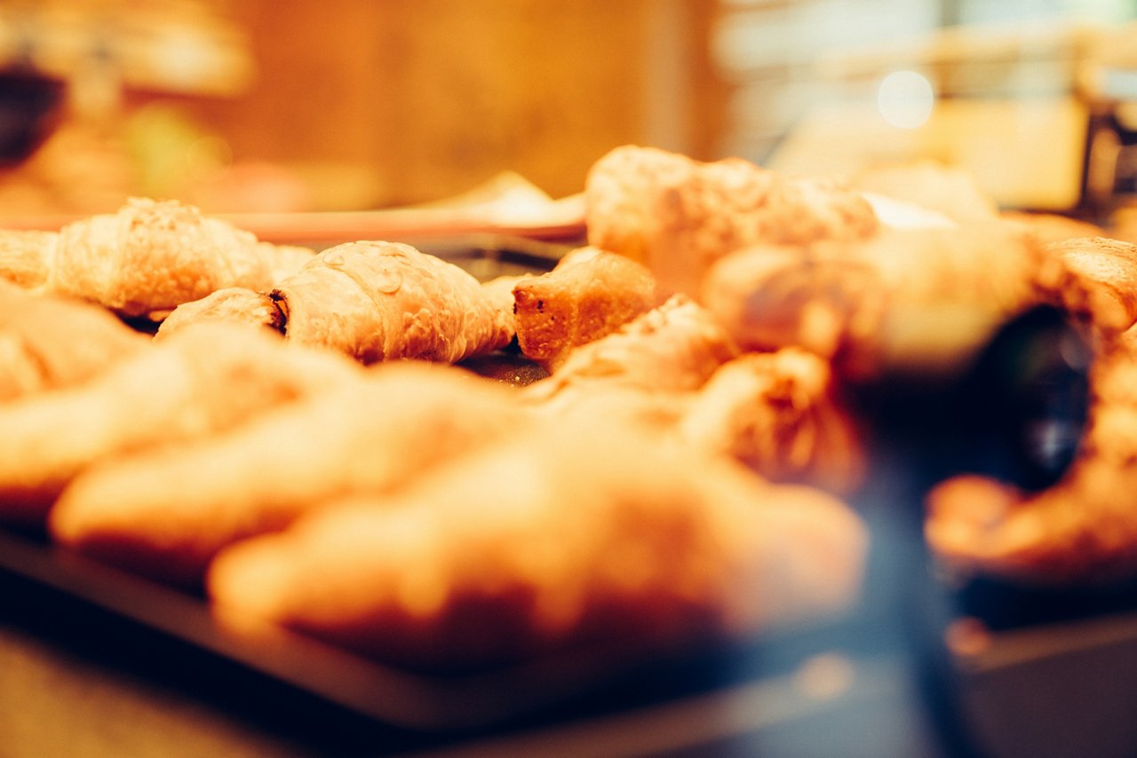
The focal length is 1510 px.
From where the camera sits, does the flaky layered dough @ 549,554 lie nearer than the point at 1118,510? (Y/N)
Y

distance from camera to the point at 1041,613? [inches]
The camera is 14.2 in from the point at 1041,613.

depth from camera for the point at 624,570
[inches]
About 12.7 in from the camera.

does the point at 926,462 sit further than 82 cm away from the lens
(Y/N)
N

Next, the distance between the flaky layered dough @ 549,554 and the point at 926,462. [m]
Around 0.094 m.

